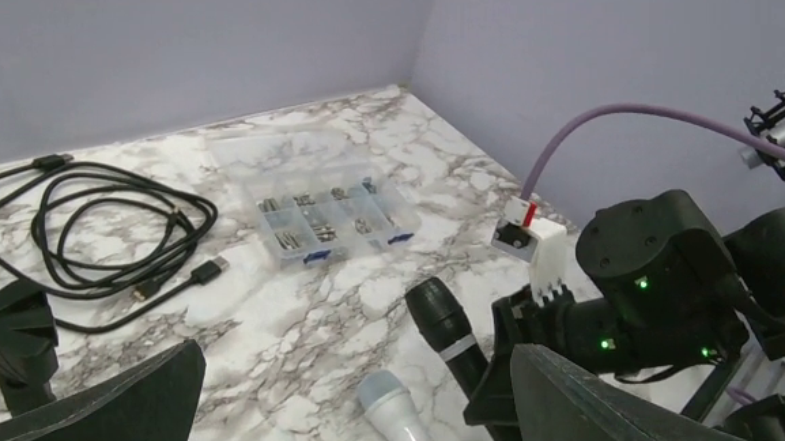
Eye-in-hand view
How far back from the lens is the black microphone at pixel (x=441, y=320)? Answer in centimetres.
Approximately 46.8 centimetres
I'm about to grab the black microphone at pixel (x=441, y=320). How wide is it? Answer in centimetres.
Approximately 4.0 centimetres
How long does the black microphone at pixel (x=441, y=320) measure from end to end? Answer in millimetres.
Approximately 97 millimetres
